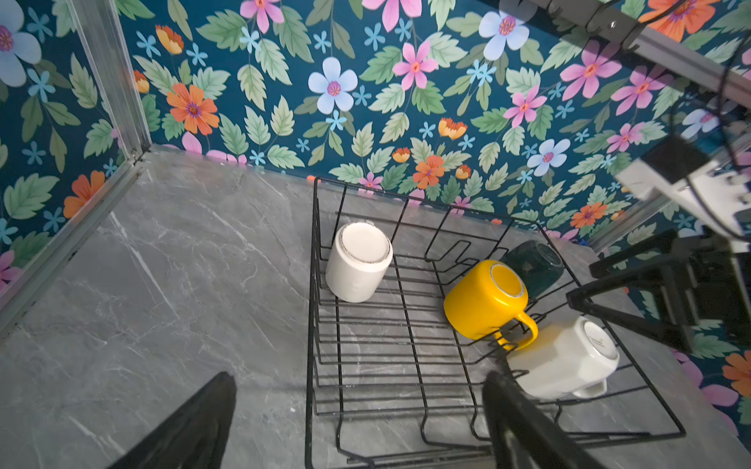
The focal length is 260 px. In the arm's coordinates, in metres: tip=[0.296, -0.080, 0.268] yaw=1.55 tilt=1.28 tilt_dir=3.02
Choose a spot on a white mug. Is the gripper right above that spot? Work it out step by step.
White mug: pixel (361, 256)
Spot straight below the gripper: (304, 451)
Offset right in the image ≈ 0.044 m
Offset up in the image ≈ 0.192 m
Image right, in the arm's axes = (cos(yaw), sin(yaw)) = (cos(1.55), sin(1.55)) = (0.021, 1.000)
Image up, in the arm's axes = (-sin(yaw), cos(yaw)) = (-1.000, 0.021)
Move = offset right × image right + offset up × image up = 0.044 × (0.021, 1.000) + 0.192 × (-1.000, 0.021) = (-0.191, 0.048) m
Goal = tip + move = (0.296, -0.080) + (-0.191, 0.048) = (0.105, -0.032) m
Distance to move = √((-0.191)² + 0.048²) = 0.197 m
Lined up (within 0.02 m)? 0.197 ≥ 0.02, so no
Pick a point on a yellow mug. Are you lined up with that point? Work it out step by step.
Yellow mug: pixel (489, 298)
Spot straight below the gripper: (304, 451)
Offset right in the image ≈ 0.226 m
Offset up in the image ≈ 0.165 m
Image right, in the arm's axes = (cos(yaw), sin(yaw)) = (cos(1.55), sin(1.55)) = (0.021, 1.000)
Image up, in the arm's axes = (-sin(yaw), cos(yaw)) = (-1.000, 0.021)
Move = offset right × image right + offset up × image up = 0.226 × (0.021, 1.000) + 0.165 × (-1.000, 0.021) = (-0.160, 0.229) m
Goal = tip + move = (0.296, -0.080) + (-0.160, 0.229) = (0.136, 0.149) m
Distance to move = √((-0.160)² + 0.229²) = 0.279 m
Lined up (within 0.02 m)? 0.279 ≥ 0.02, so no
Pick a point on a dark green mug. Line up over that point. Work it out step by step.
Dark green mug: pixel (533, 259)
Spot straight below the gripper: (304, 451)
Offset right in the image ≈ 0.314 m
Offset up in the image ≈ 0.232 m
Image right, in the arm's axes = (cos(yaw), sin(yaw)) = (cos(1.55), sin(1.55)) = (0.021, 1.000)
Image up, in the arm's axes = (-sin(yaw), cos(yaw)) = (-1.000, 0.021)
Move = offset right × image right + offset up × image up = 0.314 × (0.021, 1.000) + 0.232 × (-1.000, 0.021) = (-0.225, 0.319) m
Goal = tip + move = (0.296, -0.080) + (-0.225, 0.319) = (0.071, 0.239) m
Distance to move = √((-0.225)² + 0.319²) = 0.390 m
Lined up before the move (within 0.02 m)? 0.390 ≥ 0.02, so no
